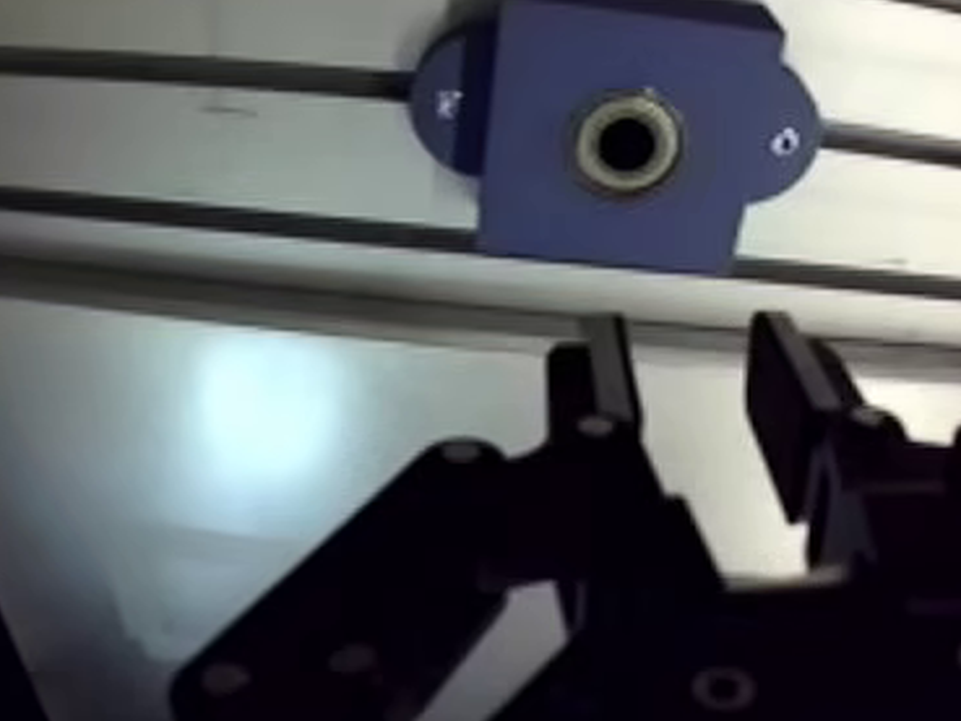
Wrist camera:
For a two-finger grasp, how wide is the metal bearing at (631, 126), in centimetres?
2.9 cm
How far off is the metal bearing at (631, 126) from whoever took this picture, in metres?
0.266 m
